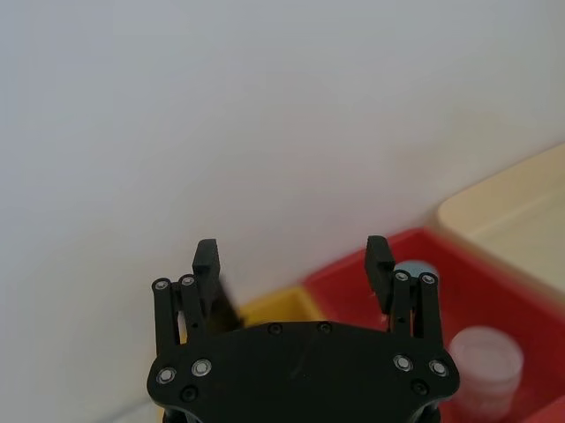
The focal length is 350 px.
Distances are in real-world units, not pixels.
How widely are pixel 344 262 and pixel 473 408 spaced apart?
0.654 ft

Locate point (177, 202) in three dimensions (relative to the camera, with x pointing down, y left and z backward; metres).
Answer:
(-0.010, 0.098, -0.325)

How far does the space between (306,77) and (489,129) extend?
0.296 m

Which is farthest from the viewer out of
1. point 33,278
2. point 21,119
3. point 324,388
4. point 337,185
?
point 337,185

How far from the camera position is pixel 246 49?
30.7cm

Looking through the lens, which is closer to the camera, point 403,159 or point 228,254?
point 228,254

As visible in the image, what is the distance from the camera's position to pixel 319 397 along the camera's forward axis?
0.095m

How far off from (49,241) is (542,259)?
56.0cm

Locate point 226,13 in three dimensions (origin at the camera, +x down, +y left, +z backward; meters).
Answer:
(-0.167, 0.046, -0.288)

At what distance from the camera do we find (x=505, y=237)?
501 millimetres

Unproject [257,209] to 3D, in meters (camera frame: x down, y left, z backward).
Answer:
(-0.004, 0.026, -0.367)

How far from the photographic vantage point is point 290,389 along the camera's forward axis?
0.318 feet

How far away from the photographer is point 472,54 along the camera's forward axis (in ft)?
1.380

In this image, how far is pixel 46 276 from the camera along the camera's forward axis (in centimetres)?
29.3

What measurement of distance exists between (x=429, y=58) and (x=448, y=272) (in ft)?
0.840

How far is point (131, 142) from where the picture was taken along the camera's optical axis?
290 mm

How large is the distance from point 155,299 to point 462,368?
25.0 centimetres

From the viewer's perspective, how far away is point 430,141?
442mm

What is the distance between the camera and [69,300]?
1.011 ft

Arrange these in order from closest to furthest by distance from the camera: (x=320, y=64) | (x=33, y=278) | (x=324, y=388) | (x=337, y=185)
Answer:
(x=324, y=388), (x=33, y=278), (x=320, y=64), (x=337, y=185)

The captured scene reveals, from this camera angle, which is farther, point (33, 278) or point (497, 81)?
point (497, 81)

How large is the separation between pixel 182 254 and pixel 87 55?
187 millimetres

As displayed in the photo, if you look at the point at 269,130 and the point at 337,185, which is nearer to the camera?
the point at 269,130
